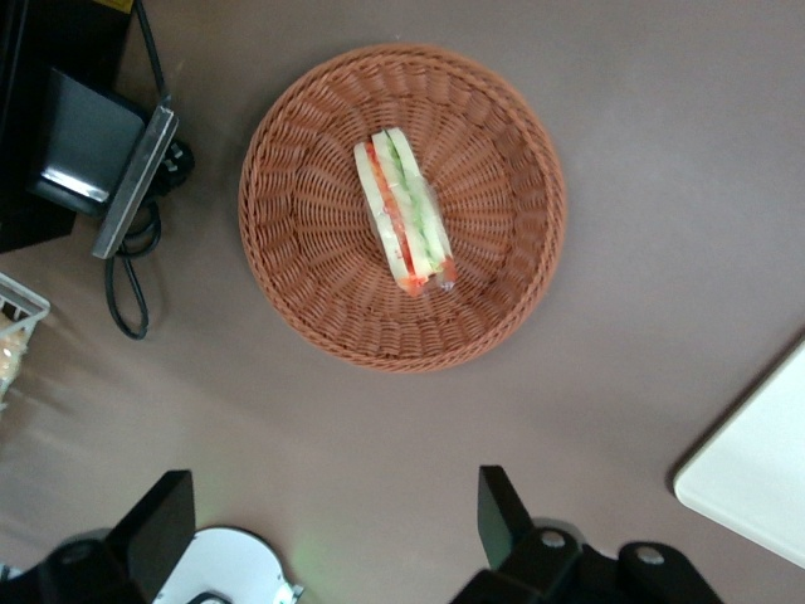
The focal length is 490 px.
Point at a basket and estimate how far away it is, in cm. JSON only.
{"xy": [302, 253], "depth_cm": 49.9}
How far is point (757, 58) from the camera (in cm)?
41.9
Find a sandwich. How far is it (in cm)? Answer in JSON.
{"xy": [403, 212], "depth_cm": 39.3}
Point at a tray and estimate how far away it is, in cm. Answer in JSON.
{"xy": [755, 466], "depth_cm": 55.5}
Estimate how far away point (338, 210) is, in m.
0.48
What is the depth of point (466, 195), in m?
0.46
